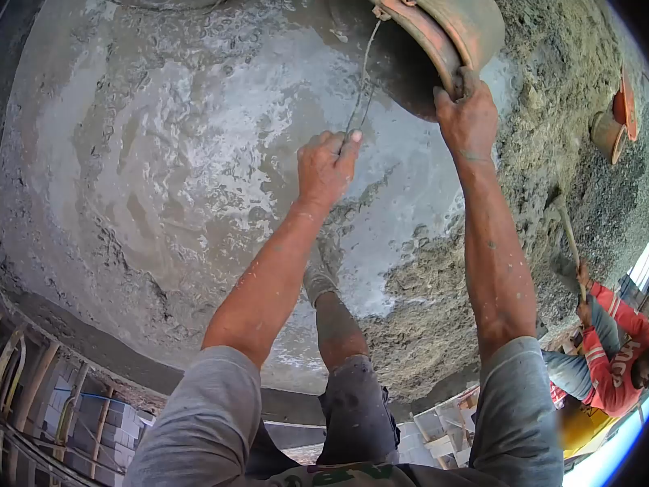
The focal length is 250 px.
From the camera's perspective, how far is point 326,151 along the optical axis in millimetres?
318

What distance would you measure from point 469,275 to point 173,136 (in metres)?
0.586

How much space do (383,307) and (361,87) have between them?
607 millimetres

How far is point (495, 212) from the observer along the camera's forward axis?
0.230 metres

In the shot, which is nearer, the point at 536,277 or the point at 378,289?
the point at 378,289

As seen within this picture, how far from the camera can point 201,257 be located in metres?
0.592

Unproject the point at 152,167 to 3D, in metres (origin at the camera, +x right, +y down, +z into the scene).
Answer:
(-0.389, -0.175, 0.453)

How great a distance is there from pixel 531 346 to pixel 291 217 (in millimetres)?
330

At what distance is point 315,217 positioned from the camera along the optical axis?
320 mm

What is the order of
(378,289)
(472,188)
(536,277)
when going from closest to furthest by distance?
1. (472,188)
2. (378,289)
3. (536,277)

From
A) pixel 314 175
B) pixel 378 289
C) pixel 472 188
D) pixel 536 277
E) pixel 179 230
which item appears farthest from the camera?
pixel 536 277

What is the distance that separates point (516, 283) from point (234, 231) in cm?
56.0

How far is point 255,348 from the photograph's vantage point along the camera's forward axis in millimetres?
269

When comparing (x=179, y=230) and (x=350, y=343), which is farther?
(x=179, y=230)

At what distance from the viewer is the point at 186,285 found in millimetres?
635

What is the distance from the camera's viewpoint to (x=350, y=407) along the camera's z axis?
36.3 cm

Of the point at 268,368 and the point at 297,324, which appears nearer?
the point at 297,324

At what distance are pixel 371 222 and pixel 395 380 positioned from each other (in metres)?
0.805

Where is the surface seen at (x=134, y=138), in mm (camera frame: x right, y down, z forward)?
(-417, -234, 399)

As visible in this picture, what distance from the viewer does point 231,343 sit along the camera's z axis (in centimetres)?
24.9

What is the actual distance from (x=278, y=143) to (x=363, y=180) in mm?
202

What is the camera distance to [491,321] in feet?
0.765

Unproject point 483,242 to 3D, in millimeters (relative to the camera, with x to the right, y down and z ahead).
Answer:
(181, -1, 243)
